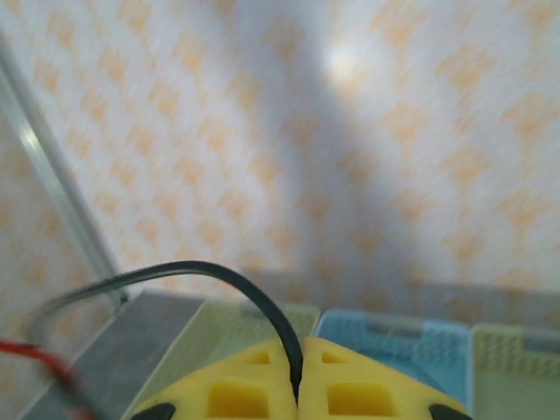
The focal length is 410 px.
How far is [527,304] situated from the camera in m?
0.580

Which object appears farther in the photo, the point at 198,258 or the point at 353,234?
the point at 198,258

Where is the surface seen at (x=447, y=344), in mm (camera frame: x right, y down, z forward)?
(231, 185, 554)

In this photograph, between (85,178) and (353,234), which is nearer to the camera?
(353,234)

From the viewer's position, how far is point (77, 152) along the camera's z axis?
76.8 cm

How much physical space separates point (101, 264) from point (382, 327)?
23.81 inches

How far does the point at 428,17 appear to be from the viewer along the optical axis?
1.449 feet

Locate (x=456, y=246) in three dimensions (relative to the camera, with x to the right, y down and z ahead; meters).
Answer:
(0.253, 0.053, 0.578)

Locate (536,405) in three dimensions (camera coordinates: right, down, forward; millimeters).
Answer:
(326, 250, 506)

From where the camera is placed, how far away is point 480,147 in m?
0.494

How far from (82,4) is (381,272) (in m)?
0.598

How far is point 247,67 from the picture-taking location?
1.823ft

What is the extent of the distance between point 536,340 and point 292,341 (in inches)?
21.64

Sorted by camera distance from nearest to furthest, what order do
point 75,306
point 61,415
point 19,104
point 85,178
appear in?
point 61,415 → point 19,104 → point 85,178 → point 75,306

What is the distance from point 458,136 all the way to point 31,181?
729 millimetres

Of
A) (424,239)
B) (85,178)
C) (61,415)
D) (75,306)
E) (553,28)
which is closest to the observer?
(553,28)

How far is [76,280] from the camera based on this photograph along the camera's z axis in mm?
859

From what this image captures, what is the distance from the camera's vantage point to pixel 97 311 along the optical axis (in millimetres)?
909

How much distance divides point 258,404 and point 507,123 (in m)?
0.498

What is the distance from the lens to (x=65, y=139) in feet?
2.498

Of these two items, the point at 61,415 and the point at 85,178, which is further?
the point at 85,178

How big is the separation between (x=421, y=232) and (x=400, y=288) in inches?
4.62

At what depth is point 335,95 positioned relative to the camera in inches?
20.84
